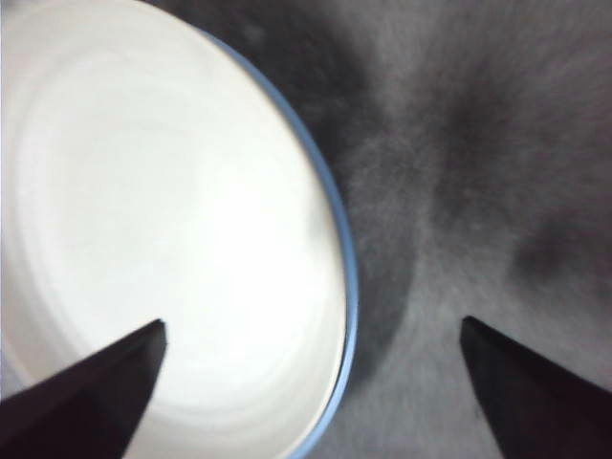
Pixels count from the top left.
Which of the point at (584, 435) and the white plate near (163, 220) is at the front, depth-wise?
the point at (584, 435)
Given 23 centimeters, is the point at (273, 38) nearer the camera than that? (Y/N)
Y
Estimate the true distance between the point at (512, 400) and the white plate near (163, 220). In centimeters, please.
15.2 centimeters
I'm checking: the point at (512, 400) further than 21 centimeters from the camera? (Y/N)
N
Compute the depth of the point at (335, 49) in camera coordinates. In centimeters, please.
15.0 centimeters
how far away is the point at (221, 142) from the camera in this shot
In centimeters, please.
16.4 centimeters
